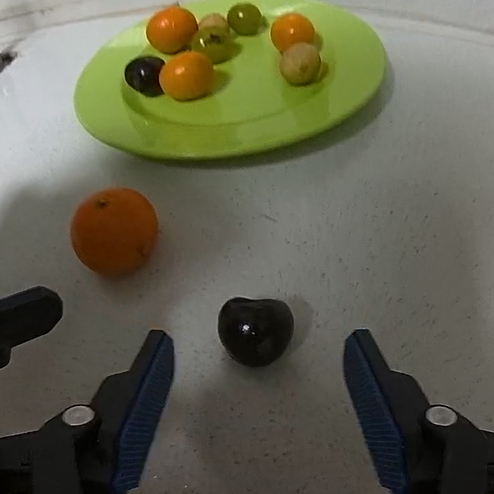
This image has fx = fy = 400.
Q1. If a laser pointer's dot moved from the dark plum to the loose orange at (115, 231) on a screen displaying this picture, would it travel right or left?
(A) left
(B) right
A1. A

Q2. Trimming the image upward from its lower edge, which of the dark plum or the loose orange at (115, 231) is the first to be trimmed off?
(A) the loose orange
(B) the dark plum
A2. B

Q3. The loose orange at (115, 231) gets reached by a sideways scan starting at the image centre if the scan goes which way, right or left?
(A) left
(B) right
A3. A

